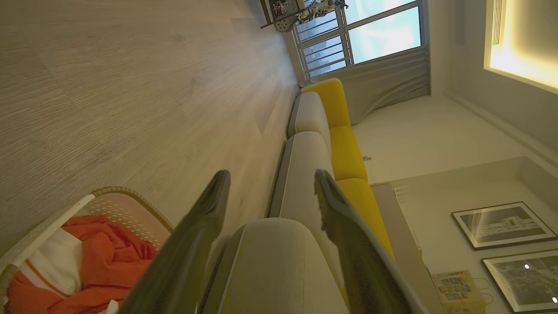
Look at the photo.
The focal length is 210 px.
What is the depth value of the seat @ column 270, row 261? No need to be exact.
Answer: 0.62 m
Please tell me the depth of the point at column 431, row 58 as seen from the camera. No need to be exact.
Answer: 3.27 m
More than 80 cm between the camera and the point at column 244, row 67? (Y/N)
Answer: Y
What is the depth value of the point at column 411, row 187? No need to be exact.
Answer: 2.29 m
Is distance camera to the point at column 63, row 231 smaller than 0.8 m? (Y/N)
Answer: Y
